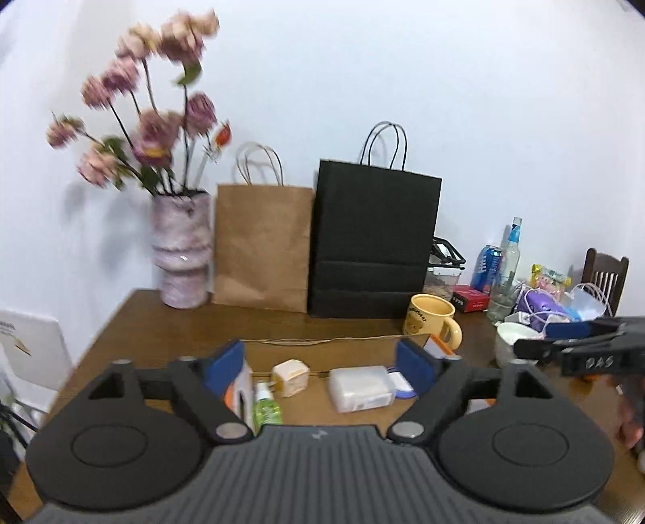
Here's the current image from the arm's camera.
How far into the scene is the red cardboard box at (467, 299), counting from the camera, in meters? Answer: Roughly 0.724 m
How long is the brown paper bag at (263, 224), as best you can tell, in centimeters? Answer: Roughly 35.4 cm
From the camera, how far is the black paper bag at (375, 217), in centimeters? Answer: Roughly 60.0 cm
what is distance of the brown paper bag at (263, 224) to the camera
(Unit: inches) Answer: Roughly 24.4 in
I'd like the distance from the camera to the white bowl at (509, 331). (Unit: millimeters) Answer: Roughly 539 mm
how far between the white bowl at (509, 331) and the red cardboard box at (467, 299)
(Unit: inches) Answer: Roughly 7.6 in
